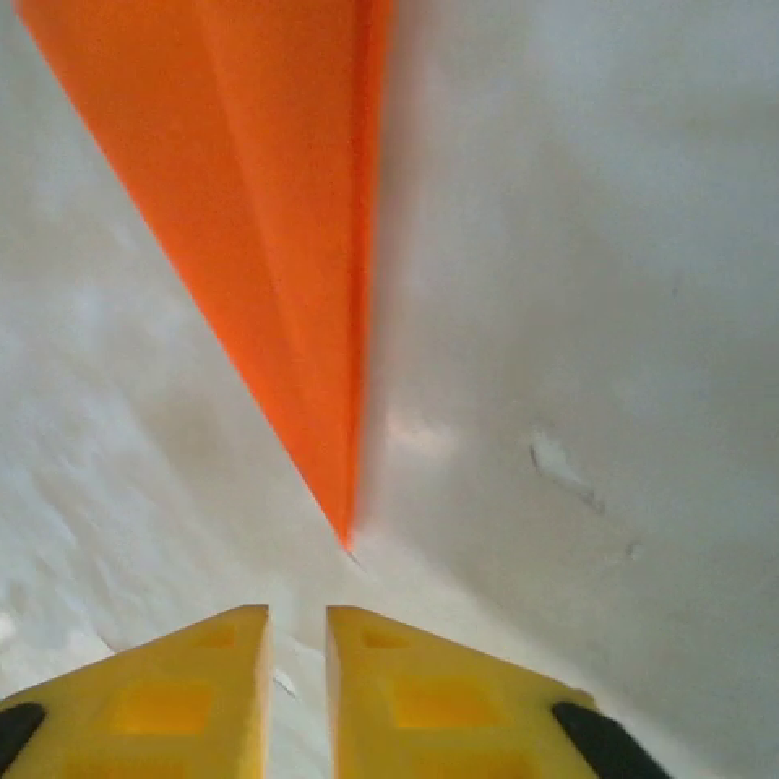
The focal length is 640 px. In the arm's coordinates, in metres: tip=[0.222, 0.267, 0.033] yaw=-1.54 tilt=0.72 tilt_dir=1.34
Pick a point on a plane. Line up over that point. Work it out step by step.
Plane: at (265, 244)
Spot straight below the gripper: (389, 569)
Error right in the picture ≈ -0.026 m
Error up in the picture ≈ 0.054 m
Picture right, in the arm's axes = (cos(yaw), sin(yaw)) = (cos(-1.54), sin(-1.54)) = (0.031, -1.000)
Picture up, in the arm's axes = (-sin(yaw), cos(yaw)) = (1.000, 0.031)
Move = error right · picture right + error up · picture up = -0.026 · (0.031, -1.000) + 0.054 · (1.000, 0.031) = (0.053, 0.028) m
New position = tip + move = (0.222, 0.267) + (0.053, 0.028) = (0.275, 0.295) m
Length of the move = √(0.053² + 0.028²) = 0.060 m
Lined up already (within 0.02 m)? 0.060 ≥ 0.02, so no
